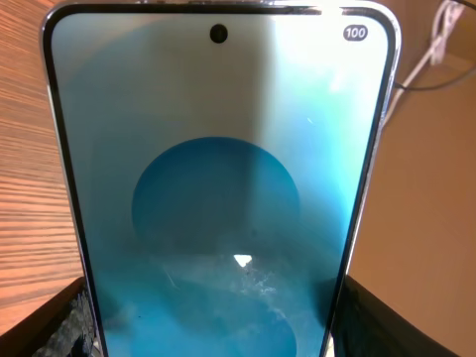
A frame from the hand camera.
| shift to point the jaws at the phone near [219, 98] | 0 inches right / 2 inches up |
